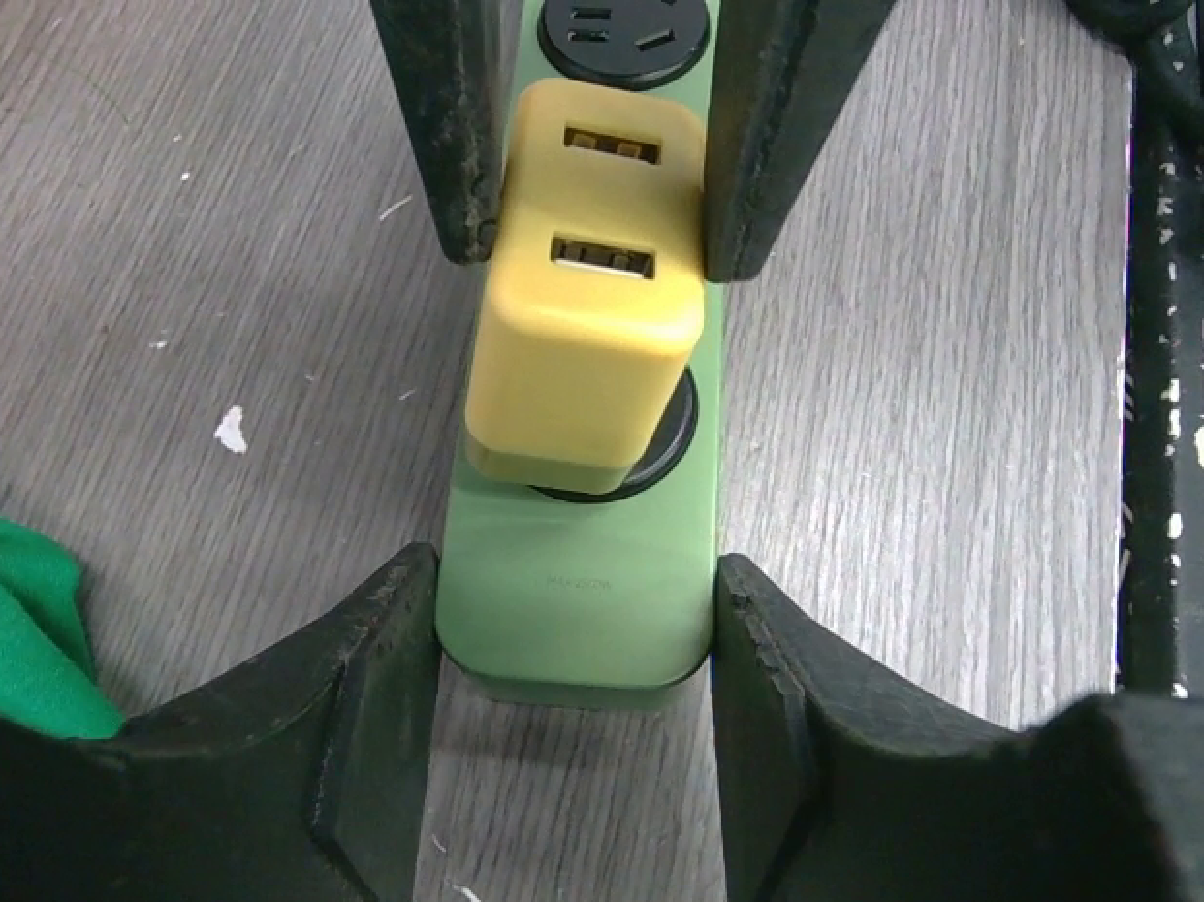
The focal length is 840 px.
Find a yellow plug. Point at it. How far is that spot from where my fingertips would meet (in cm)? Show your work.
Where the fingertips would meet: pixel (569, 572), depth ≈ 14.9 cm
Yellow plug: pixel (592, 309), depth ≈ 9.5 cm
Ahead = object depth - fingertip depth = 9.5 - 14.9 = -5.4 cm
Right of the fingertips ≈ 0.3 cm
Down from the fingertips ≈ -3.6 cm
Distance = sqrt(ahead^2 + right^2 + down^2) = sqrt((-5.4)^2 + 0.3^2 + (-3.6)^2) = 6.5 cm
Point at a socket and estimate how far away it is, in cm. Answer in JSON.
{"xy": [621, 43], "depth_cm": 16.8}
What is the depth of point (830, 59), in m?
0.073
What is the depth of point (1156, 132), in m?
0.219
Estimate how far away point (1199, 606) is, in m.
0.175
